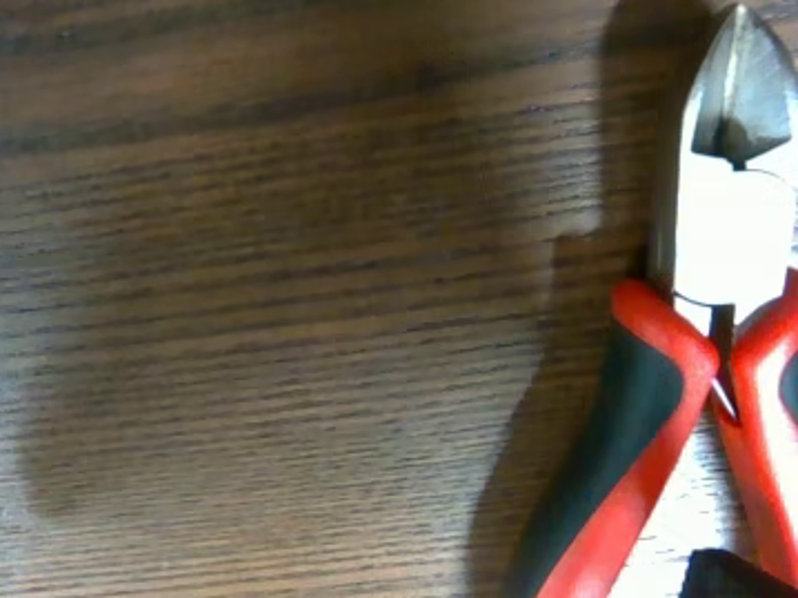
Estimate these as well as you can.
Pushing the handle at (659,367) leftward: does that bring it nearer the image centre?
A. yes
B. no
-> A. yes
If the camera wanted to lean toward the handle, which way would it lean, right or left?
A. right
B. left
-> A. right
